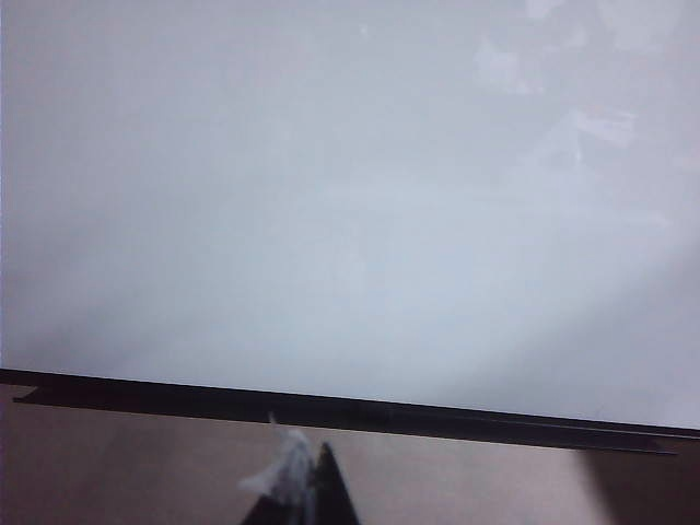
nearest pick (the surface at [411, 465], the surface at [640, 293]):
The surface at [640, 293]
range to the surface at [430, 413]:
48.7 cm
measured depth of the surface at [555, 360]:
47.2 cm
depth margin the surface at [294, 421] over the surface at [566, 132]:
8.8 cm
camera-to-surface at [81, 287] distance:
42.8 cm
Euclidean distance the surface at [640, 293] to the surface at [555, 360]:
9.6 cm
Euclidean distance the surface at [566, 132] to the surface at [430, 413]:
28.3 cm
